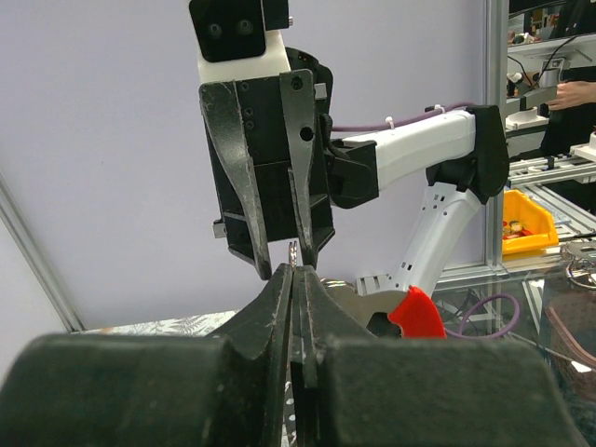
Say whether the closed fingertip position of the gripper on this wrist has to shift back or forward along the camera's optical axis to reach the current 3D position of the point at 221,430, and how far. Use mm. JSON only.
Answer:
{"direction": "back", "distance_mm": 116}

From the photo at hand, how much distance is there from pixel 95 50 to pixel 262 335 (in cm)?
77.8

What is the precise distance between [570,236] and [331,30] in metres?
0.71

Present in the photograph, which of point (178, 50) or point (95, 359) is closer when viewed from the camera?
point (95, 359)

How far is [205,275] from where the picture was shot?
86.3cm

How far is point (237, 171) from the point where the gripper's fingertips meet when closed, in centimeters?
7.4

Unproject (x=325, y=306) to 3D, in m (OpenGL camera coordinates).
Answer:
(0.007, -0.021, -0.097)

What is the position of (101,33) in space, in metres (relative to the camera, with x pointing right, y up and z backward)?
(-0.362, 0.354, -0.649)

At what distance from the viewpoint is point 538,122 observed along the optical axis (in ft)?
5.28

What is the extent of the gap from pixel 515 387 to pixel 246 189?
0.560 ft

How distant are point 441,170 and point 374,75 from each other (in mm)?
265

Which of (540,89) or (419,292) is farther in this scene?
(540,89)

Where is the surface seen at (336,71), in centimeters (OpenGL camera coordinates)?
(6.6, 28.7, -65.8)

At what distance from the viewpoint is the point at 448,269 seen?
81.0 cm

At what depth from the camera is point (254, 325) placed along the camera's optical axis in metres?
0.08

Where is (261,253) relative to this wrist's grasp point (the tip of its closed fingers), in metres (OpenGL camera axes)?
(-0.016, 0.006, -0.032)

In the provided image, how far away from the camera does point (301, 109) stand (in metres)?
0.20

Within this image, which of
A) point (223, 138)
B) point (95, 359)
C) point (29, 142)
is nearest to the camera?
point (95, 359)

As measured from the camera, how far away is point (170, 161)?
0.75 m

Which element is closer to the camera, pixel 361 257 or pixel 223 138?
pixel 223 138

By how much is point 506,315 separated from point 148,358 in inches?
29.72

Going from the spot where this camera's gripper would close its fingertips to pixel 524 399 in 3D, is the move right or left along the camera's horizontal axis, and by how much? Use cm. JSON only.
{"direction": "right", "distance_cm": 2.3}

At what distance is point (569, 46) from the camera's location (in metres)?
0.74

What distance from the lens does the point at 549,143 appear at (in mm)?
1390

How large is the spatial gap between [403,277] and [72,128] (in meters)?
0.70

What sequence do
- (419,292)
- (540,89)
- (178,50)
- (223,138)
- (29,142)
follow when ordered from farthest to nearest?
(540,89), (29,142), (178,50), (419,292), (223,138)

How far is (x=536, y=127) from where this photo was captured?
1611 millimetres
